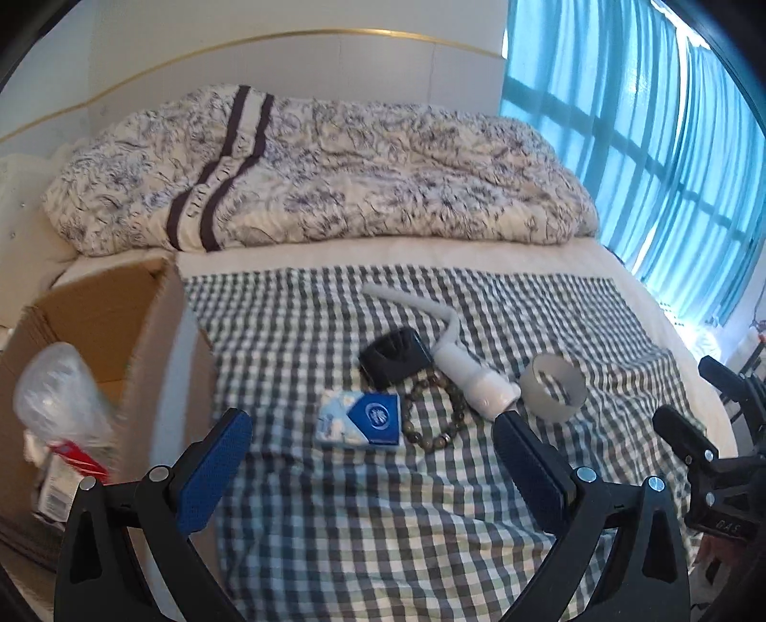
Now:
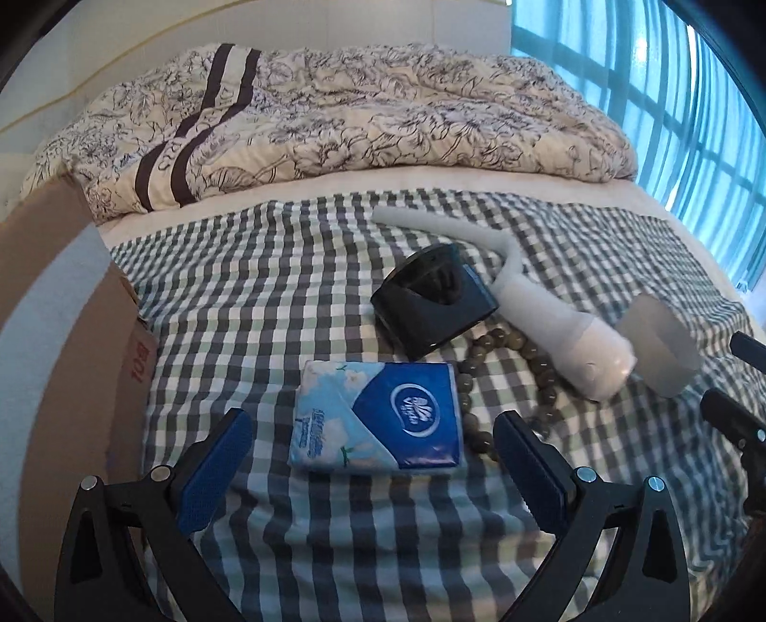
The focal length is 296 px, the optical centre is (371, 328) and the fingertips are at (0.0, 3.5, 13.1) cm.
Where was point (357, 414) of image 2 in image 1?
[349, 417]
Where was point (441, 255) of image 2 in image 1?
[401, 332]
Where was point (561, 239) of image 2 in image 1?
[495, 309]
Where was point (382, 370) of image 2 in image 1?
[363, 396]
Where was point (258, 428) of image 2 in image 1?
[294, 424]
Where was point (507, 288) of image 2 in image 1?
[440, 350]
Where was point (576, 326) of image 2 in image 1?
[477, 376]
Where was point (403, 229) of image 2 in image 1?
[381, 301]
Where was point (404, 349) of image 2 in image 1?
[374, 384]
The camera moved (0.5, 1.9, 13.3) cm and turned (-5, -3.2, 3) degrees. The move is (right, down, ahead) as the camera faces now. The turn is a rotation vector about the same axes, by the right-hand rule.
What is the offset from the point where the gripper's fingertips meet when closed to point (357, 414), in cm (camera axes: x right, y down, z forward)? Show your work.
Same point in image 1: (349, 417)
Lens distortion: too large to triangulate
Depth by eye: about 12.2 cm
Right of the camera: about -0.6 cm
Down from the camera: about 3.7 cm
Offset = (right, down, depth) - fingertips = (-0.6, 3.7, 12.2) - (0.0, 3.5, 13.1) = (-0.6, 0.2, -0.9) cm
Would closing now pinch that exact spot? yes
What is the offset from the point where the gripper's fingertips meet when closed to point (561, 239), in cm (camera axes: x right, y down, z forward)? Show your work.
Same point in image 1: (495, 309)
Lens distortion: too large to triangulate
Depth by eye: about 23.9 cm
Right of the camera: about 18.8 cm
Down from the camera: about -8.8 cm
Offset = (right, down, depth) - fingertips = (18.8, -8.8, 23.9) - (0.0, 3.5, 13.1) = (18.8, -12.3, 10.8) cm
Would closing now pinch that exact spot? no
